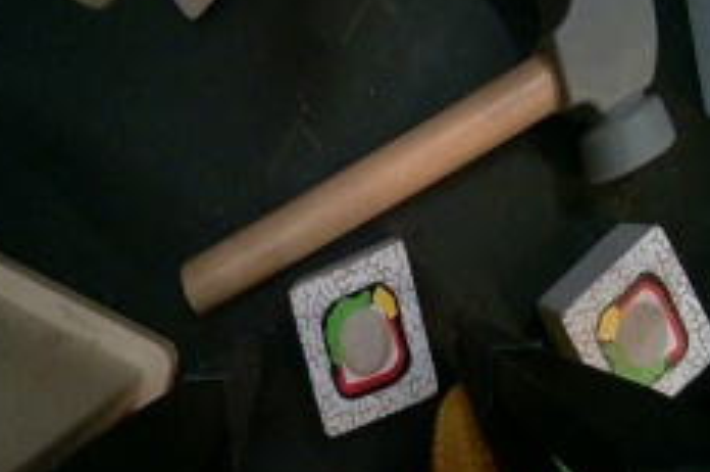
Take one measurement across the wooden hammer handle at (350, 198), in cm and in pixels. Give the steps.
Real size ~ 13.4 cm
Endpoints: (188, 294), (555, 78)
Size in pixels = sqrt((555 - 188)**2 + (294 - 78)**2) = 426 px
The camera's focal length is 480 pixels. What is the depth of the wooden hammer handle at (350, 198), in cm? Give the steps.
Distance = focal length * real size / size in pixels = 480 * 13.4 / 426 = 15.1 cm
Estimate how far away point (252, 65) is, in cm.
17.2
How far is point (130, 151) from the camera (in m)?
0.176
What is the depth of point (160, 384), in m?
0.171
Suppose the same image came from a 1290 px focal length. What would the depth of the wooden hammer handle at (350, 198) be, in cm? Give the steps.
Distance = focal length * real size / size in pixels = 1290 * 13.4 / 426 = 40.6 cm
